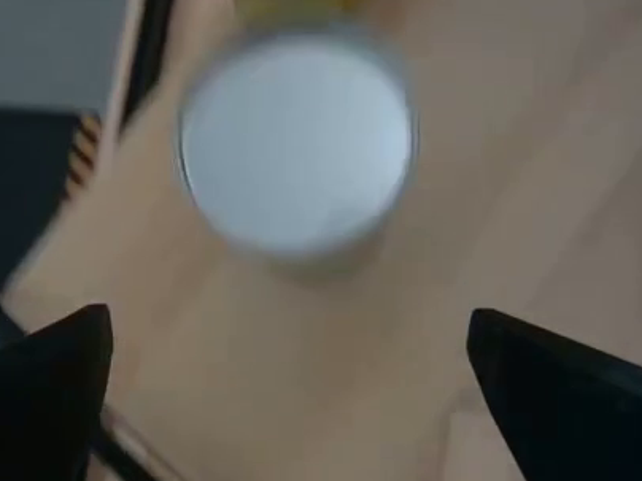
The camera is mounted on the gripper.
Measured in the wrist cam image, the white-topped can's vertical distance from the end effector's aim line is 34 millimetres up.
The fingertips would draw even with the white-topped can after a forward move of 45 millimetres.
